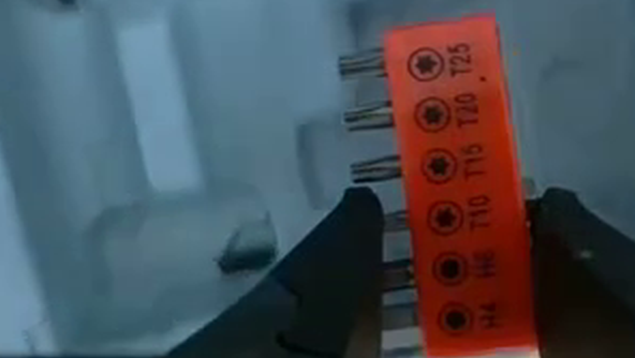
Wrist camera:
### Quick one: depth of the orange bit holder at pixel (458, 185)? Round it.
10 cm

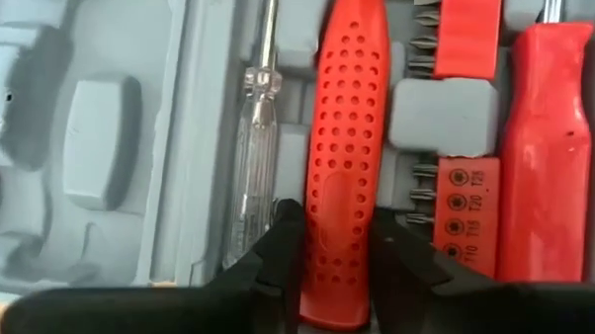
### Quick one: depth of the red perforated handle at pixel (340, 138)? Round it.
9 cm

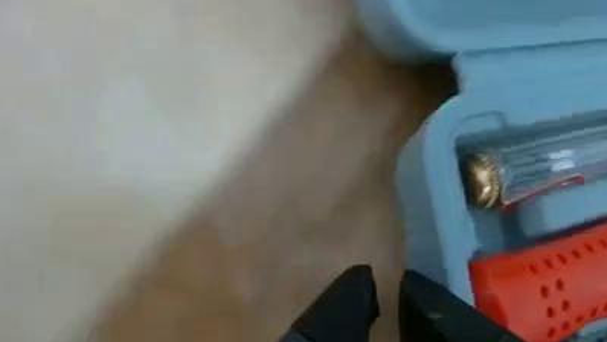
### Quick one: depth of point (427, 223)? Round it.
10 cm

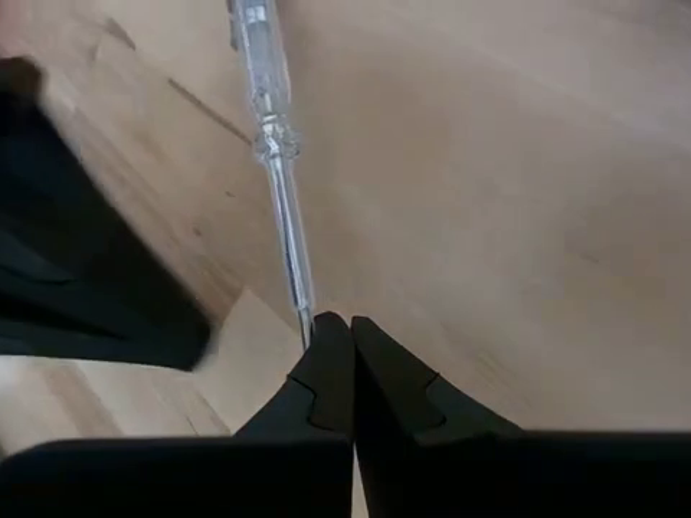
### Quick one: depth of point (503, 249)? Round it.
11 cm

